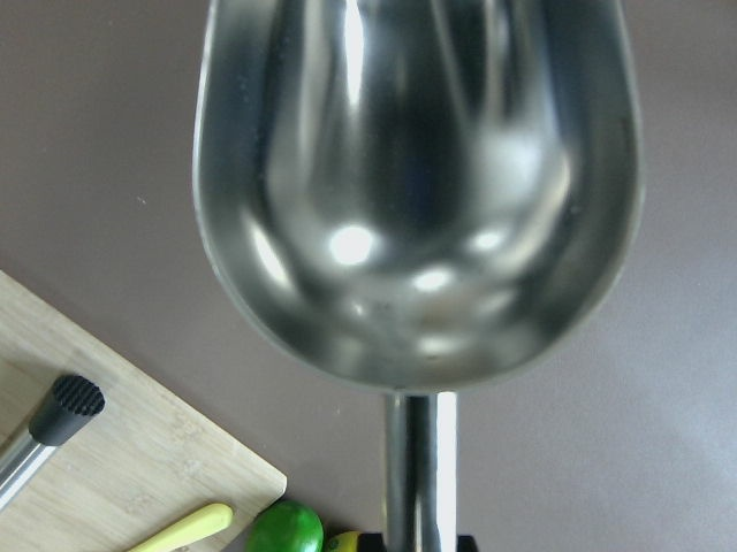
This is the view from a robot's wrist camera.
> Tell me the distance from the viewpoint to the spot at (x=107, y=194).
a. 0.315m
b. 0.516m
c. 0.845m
a.
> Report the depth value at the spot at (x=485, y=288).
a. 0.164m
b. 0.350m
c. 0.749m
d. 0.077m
a.
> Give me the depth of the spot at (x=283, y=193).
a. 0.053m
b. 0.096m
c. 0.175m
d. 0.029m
c.
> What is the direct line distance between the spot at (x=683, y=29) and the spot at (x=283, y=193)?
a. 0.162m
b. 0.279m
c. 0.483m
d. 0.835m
b.
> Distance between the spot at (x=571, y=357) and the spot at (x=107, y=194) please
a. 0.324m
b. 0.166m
a.
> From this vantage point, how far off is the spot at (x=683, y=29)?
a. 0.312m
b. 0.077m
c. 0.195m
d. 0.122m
a.
